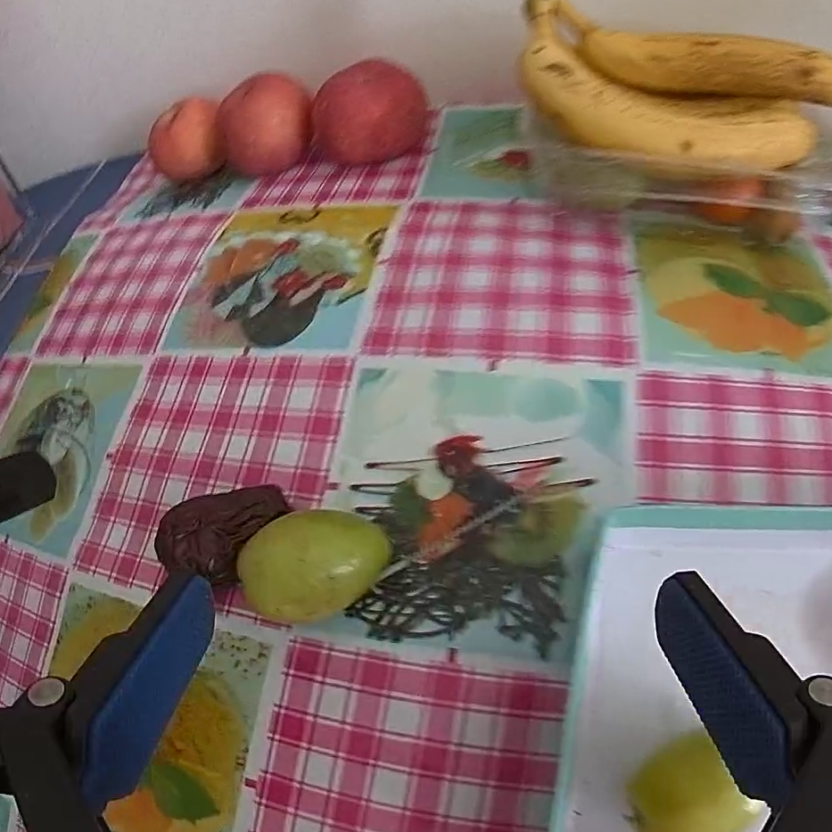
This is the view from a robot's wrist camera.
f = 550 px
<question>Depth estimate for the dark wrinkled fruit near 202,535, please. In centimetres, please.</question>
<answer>The depth is 17.7 cm.</answer>
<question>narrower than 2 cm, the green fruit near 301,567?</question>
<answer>No.</answer>
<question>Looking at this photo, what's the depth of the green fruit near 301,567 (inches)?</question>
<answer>Depth: 6.3 in.</answer>
